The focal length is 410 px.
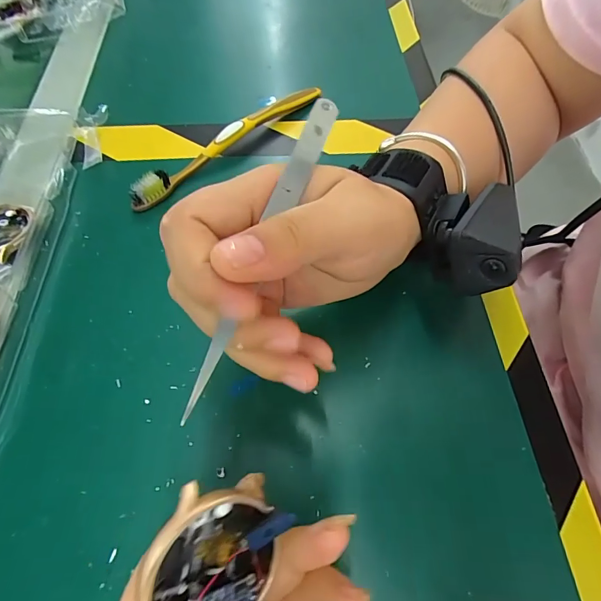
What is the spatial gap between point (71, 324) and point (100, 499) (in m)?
0.10

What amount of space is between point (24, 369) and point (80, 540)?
95mm

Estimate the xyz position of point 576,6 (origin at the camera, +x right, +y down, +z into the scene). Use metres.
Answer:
(0.144, -0.153, 0.208)

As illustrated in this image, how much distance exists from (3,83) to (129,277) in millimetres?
303

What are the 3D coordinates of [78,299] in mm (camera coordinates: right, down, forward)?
(-132, -1, 242)

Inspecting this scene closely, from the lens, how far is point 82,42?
0.37 meters

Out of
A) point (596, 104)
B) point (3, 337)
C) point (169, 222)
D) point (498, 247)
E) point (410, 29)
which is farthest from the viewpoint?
point (410, 29)

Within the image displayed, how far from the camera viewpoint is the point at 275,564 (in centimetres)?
13.5

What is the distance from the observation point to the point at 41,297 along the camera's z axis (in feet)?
0.80

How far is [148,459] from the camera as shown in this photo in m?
0.20

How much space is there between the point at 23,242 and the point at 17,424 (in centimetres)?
11.1

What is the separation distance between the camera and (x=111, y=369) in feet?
0.73

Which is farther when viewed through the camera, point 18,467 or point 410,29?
point 410,29

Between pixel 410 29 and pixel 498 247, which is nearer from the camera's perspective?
pixel 498 247

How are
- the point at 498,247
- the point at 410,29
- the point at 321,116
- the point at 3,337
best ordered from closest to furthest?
1. the point at 321,116
2. the point at 498,247
3. the point at 3,337
4. the point at 410,29

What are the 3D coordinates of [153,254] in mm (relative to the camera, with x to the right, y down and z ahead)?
(-95, -30, 260)

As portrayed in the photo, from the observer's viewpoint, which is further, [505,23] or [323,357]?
[505,23]

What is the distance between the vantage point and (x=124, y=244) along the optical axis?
0.27 m

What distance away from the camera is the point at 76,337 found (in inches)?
9.09

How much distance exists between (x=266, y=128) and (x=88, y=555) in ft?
0.97

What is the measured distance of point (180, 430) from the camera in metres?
0.21

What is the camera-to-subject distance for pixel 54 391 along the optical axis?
0.21 meters

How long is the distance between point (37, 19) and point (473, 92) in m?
0.41
